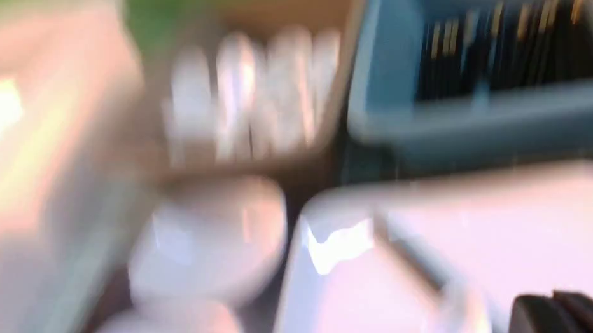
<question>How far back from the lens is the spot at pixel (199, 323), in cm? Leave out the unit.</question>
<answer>36.5</answer>
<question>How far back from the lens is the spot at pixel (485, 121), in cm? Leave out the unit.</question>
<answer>34.7</answer>
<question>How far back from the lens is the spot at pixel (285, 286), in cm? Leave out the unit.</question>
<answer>36.0</answer>
